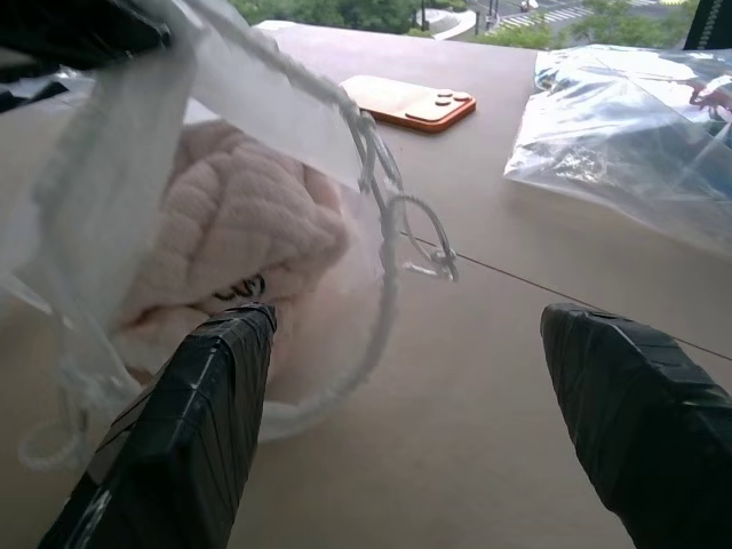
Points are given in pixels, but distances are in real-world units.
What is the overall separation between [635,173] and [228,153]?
0.805 ft

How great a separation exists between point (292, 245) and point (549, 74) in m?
0.317

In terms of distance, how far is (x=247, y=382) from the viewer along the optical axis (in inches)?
3.15

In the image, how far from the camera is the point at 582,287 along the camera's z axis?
249 mm

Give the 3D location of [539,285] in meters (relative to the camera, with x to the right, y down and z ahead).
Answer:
(0.102, 0.006, 0.256)

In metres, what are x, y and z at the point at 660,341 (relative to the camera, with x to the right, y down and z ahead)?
(0.048, 0.011, 0.072)

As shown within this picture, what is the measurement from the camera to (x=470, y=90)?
46.5 centimetres

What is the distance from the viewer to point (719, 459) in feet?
0.178

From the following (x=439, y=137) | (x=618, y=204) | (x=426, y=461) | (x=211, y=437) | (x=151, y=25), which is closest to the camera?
(x=211, y=437)

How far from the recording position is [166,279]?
6.58 inches

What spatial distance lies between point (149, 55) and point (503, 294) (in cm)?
20.3

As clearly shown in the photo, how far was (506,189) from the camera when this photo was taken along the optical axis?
32.9cm

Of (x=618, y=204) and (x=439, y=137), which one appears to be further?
(x=439, y=137)

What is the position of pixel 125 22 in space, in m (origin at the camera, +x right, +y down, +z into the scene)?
(-0.071, -0.076, 0.133)

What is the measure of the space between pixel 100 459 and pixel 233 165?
143 millimetres

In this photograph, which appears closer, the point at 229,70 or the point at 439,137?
the point at 229,70

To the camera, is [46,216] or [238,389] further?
[46,216]

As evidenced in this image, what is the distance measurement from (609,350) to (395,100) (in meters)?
0.417

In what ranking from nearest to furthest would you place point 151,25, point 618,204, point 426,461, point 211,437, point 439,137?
point 211,437, point 151,25, point 426,461, point 618,204, point 439,137

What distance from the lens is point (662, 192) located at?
27.2 cm

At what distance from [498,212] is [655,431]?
26.4 cm

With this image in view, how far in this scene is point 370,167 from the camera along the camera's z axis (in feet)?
0.558

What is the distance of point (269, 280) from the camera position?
0.605ft
